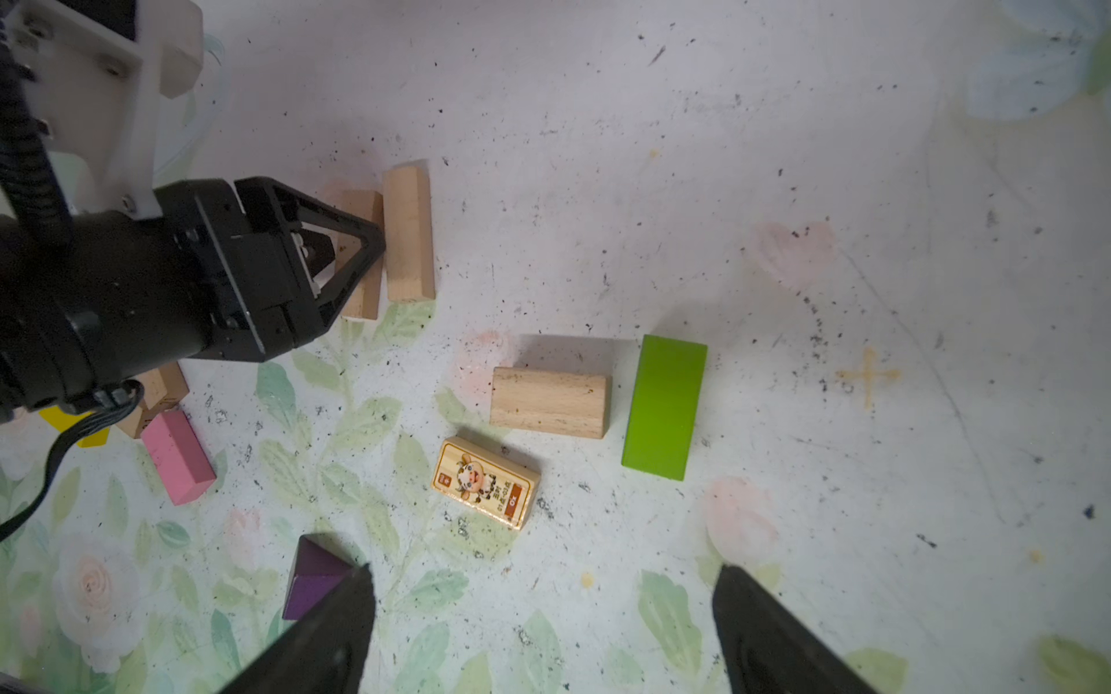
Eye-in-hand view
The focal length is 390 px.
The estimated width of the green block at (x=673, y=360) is 29 millimeters.
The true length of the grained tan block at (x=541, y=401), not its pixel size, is 60 millimeters.
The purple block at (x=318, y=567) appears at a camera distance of 251 millimeters.
